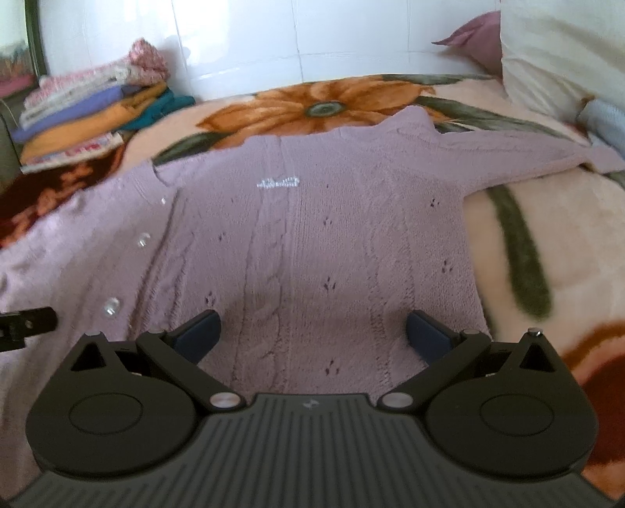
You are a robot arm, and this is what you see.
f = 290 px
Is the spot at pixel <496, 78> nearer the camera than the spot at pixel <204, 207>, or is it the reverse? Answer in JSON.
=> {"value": "spot at pixel <204, 207>"}
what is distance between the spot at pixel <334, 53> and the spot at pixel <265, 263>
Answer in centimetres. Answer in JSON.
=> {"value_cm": 77.3}
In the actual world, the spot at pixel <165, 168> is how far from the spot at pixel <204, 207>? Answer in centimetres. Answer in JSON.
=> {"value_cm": 17.8}
